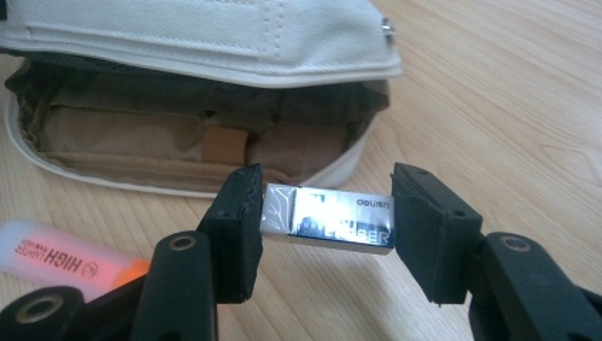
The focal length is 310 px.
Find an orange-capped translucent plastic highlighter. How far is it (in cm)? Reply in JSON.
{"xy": [47, 256], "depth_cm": 14.5}
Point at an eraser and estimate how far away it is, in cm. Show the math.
Location: (335, 219)
Endpoints: (263, 211), (391, 225)
Size in pixels = sqrt((391 - 263)^2 + (225 - 211)^2) = 129 px
Real size ≈ 3.6 cm
Distance = focal length * real size / size in pixels = 310 * 3.6 / 129 = 8.7 cm
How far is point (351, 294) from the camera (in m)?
0.136
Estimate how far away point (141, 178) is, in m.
0.169
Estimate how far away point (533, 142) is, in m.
0.164
